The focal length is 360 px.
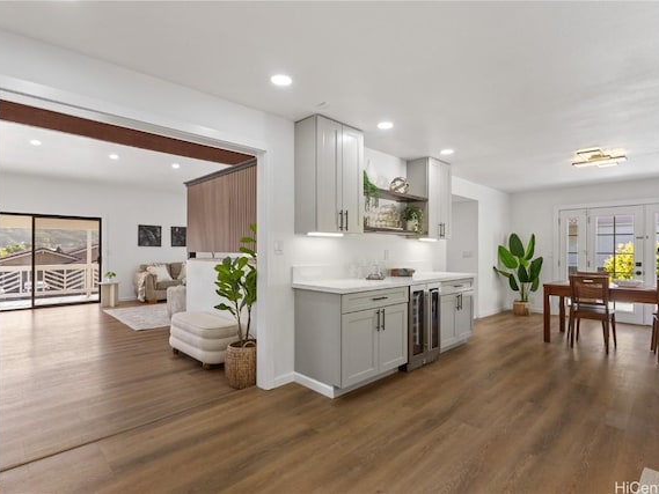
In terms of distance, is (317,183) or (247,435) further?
(317,183)

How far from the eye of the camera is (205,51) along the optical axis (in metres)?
2.34

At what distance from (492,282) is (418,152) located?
3.79m

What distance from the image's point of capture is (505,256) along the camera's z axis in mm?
6932

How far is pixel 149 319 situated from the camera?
6.48 m

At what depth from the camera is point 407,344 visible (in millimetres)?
3746

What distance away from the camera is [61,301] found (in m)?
8.16

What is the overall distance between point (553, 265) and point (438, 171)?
3881 mm

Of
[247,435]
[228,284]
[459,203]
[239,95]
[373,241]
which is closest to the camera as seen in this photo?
[247,435]

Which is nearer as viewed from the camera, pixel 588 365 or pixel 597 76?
pixel 597 76

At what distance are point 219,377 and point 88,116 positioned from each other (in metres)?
2.57

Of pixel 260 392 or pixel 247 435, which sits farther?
pixel 260 392

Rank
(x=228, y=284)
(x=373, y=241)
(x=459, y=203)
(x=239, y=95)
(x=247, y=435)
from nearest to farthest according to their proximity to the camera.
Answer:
(x=247, y=435)
(x=239, y=95)
(x=228, y=284)
(x=373, y=241)
(x=459, y=203)

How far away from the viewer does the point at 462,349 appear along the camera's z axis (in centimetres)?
460

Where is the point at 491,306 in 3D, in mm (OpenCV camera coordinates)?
(3222, 1169, 7040)

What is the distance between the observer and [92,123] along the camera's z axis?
341 centimetres

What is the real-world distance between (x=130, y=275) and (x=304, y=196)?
7.15 m

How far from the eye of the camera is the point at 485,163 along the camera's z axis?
515 cm

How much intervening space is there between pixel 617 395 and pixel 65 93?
484 cm

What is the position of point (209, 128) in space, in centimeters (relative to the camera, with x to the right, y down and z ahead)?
(-97, -96, 294)

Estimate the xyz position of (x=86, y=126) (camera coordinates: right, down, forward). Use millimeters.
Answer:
(-2317, -1151, 3501)

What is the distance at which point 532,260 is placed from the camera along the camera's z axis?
7.27 m

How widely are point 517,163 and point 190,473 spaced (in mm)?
5277
